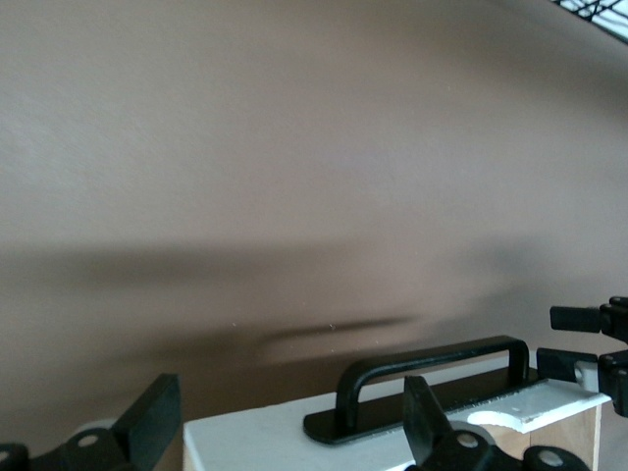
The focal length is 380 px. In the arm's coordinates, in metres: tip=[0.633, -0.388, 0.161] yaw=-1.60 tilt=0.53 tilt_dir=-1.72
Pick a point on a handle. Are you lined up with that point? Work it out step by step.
Handle: at (363, 370)
Going straight down, the gripper lands at: (211, 302)
Gap right in the image: about 0.067 m
Gap up in the image: about -0.030 m
Image right, in the arm's axes = (cos(yaw), sin(yaw)) = (cos(-1.60), sin(-1.60)) = (-0.029, -1.000)
Image up, in the arm's axes = (-sin(yaw), cos(yaw)) = (1.000, -0.029)
Move = gap right * image right + gap up * image up = 0.067 * (-0.029, -1.000) + (-0.030) * (1.000, -0.029) = (-0.032, -0.066) m
Target = tip + move = (0.633, -0.388) + (-0.032, -0.066) = (0.601, -0.454) m
Length of the move = sqrt((-0.032)^2 + (-0.066)^2) = 0.073 m
Lined up (within 0.02 m)? 0.073 >= 0.02, so no
